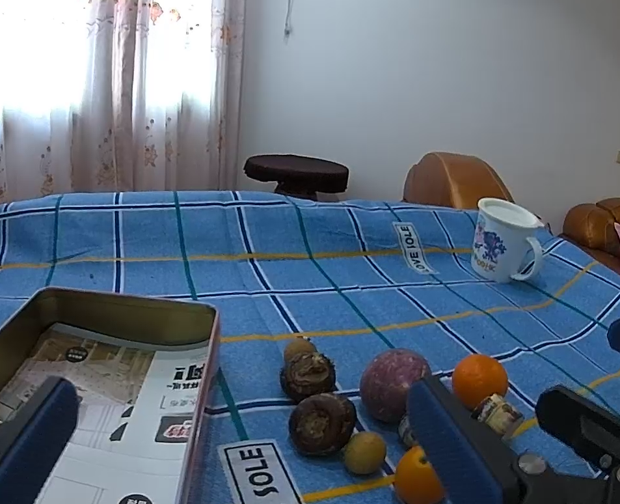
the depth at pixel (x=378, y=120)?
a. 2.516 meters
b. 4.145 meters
a.
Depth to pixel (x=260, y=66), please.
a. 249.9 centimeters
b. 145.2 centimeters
a.
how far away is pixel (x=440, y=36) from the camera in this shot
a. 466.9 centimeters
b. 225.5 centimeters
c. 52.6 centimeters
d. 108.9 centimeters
b.
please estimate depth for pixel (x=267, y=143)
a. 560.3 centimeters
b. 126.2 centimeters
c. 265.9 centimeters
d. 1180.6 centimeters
c.
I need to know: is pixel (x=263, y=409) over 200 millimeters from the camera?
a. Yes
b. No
a.
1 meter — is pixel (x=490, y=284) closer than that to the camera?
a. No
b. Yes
b.
